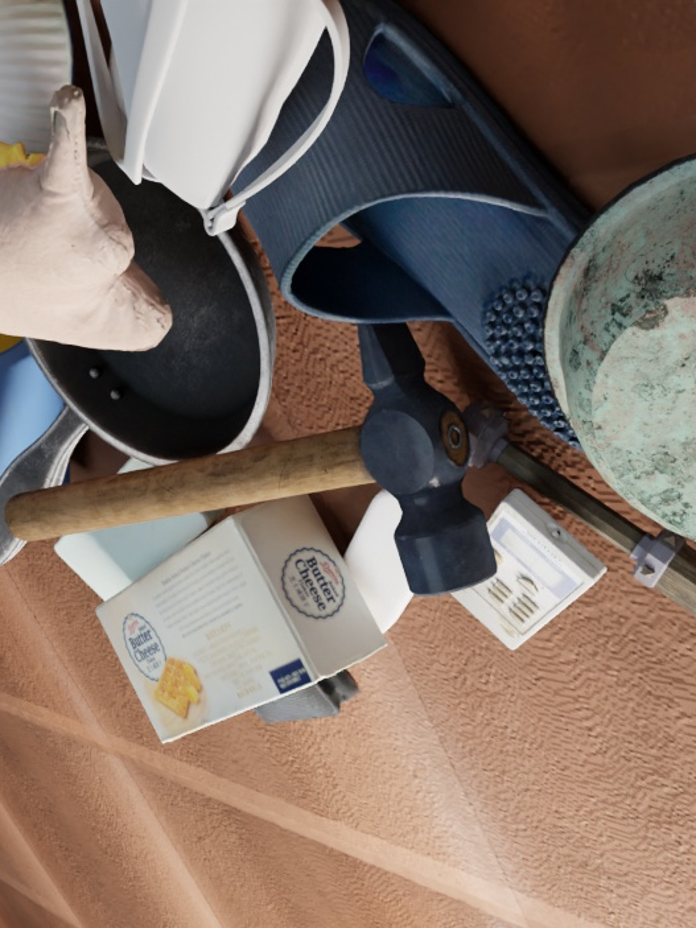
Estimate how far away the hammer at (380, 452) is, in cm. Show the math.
Edge pixels: (9, 532), (412, 334)
True size parallel to the image plane ≈ 23.3 cm
Apparent size = √((412 - 9)² + (532 - 334)²) = 449 px
Focal length ≈ 1210 px
Distance = focal length × true size / apparent size = 1210 × 23.3 / 449 = 62.8 cm
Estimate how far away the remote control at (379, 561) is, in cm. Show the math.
Edge pixels: (369, 504), (386, 632)
True size parallel to the image plane ≈ 7.1 cm
Apparent size = √((386 - 369)² + (632 - 504)²) = 129 px
Distance = focal length × true size / apparent size = 1210 × 7.1 / 129 = 66.6 cm
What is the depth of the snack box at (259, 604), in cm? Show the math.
Edge pixels: (127, 675), (346, 563)
True size parallel to the image plane ≈ 15.2 cm
Apparent size = √((346 - 127)² + (675 - 563)²) = 246 px
Distance = focal length × true size / apparent size = 1210 × 15.2 / 246 = 74.8 cm
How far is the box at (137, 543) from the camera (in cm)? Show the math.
Edge pixels: (149, 465), (65, 563)
True size parallel to the image plane ≈ 8.8 cm
Apparent size = √((149 - 65)² + (563 - 465)²) = 129 px
Distance = focal length × true size / apparent size = 1210 × 8.8 / 129 = 82.5 cm
